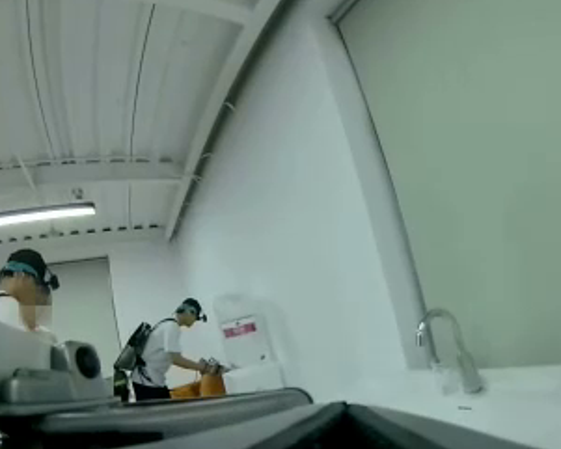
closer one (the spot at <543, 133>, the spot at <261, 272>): The spot at <543, 133>
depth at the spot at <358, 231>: 100.1 centimetres
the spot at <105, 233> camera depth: 419.1 centimetres
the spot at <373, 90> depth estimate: 114.5 centimetres
